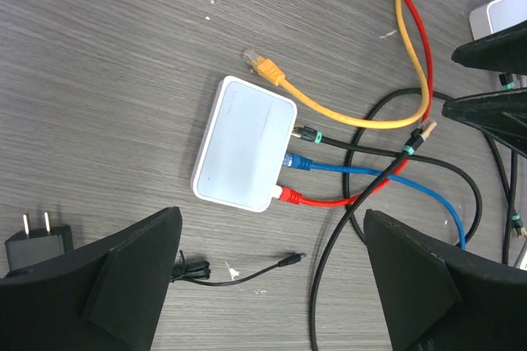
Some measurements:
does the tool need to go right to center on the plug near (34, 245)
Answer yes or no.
no
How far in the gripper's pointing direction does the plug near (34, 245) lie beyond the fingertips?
About 2 cm.
